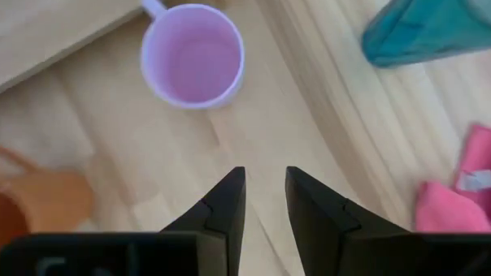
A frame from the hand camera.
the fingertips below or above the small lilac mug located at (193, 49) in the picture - Below.
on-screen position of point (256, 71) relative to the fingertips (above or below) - Above.
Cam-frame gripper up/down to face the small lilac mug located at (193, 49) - Up.
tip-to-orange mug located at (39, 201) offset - Left: 19 centimetres, down: 8 centimetres, forward: 9 centimetres.
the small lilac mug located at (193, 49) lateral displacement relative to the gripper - Left: 7 centimetres.
